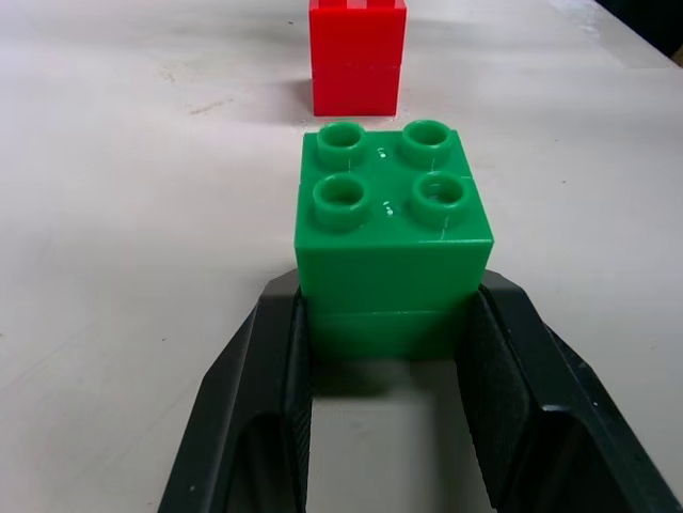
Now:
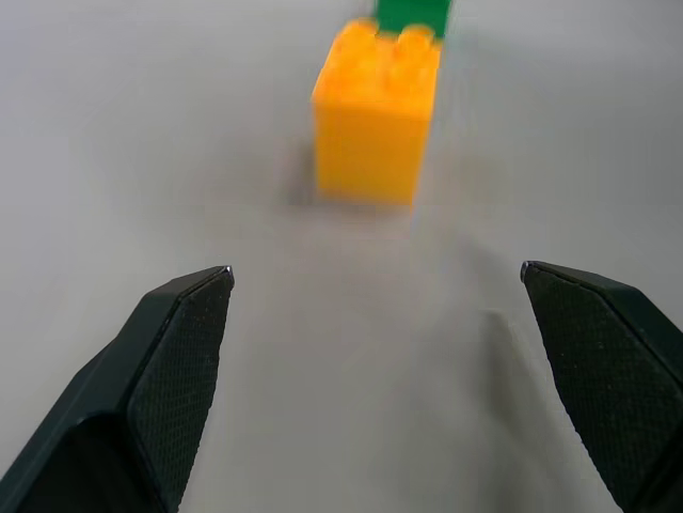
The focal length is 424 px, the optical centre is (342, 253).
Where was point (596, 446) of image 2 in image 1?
on the gripper
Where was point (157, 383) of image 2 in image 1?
on the gripper
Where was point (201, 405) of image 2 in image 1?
on the gripper
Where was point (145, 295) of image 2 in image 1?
on the gripper
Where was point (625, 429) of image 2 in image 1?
on the gripper
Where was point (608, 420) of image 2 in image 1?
on the gripper
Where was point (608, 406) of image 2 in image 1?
on the gripper
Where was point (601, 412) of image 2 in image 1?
on the gripper
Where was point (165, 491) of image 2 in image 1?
on the gripper
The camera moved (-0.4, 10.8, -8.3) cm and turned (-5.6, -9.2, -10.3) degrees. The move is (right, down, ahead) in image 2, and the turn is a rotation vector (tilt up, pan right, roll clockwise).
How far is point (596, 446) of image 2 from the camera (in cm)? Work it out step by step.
In image 1: it moves with the camera, so can't triangulate
Depth by eye ≈ 7.3 cm
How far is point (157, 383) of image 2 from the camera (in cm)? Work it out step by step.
In image 1: it moves with the camera, so can't triangulate
Depth by eye ≈ 6.1 cm
